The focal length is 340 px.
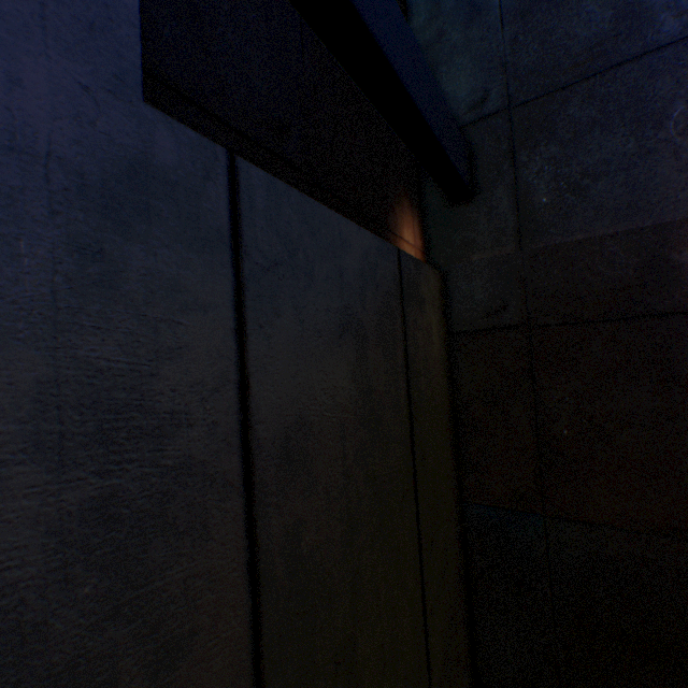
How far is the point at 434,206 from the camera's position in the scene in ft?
7.04

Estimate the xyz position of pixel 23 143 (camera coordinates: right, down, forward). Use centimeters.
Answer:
(-44, -27, 47)

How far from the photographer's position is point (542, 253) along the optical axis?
1830 millimetres

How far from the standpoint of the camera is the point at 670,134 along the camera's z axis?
1.56 m

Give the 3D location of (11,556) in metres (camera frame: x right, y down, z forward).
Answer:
(-0.42, 0.27, 0.43)

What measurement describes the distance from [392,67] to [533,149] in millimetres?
1181

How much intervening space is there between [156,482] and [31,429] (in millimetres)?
201

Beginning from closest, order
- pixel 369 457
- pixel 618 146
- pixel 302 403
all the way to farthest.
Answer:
pixel 302 403
pixel 369 457
pixel 618 146

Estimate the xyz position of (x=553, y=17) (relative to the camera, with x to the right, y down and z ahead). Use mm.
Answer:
(1097, -1712, 1805)

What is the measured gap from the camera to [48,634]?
45 centimetres

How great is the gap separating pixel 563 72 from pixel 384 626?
8.69ft

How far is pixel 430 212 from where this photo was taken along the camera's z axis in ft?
7.08

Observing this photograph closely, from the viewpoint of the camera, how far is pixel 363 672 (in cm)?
106

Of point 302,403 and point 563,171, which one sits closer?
point 302,403

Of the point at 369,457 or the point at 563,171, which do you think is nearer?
the point at 369,457

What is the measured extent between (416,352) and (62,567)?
1411mm

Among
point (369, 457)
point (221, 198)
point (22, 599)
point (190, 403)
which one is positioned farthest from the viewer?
point (369, 457)

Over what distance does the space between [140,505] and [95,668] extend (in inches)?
8.4

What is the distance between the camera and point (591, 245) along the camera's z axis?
1.71 meters

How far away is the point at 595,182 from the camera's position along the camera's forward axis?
67.2 inches

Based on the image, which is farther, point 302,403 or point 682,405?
point 682,405

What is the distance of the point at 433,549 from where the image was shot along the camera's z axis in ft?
5.37

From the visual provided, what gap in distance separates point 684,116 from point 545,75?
26.4 inches
